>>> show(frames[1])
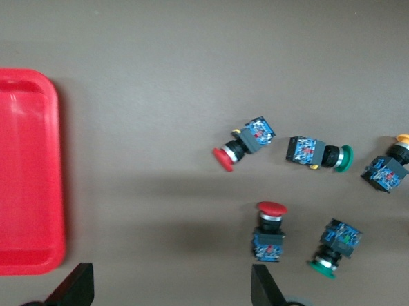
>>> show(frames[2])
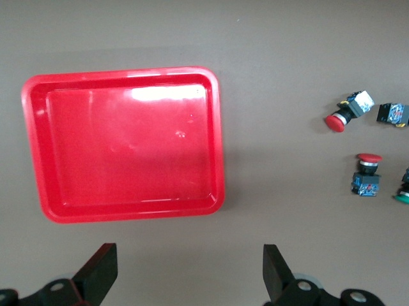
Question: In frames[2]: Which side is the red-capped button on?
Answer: right

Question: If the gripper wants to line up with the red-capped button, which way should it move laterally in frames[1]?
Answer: right

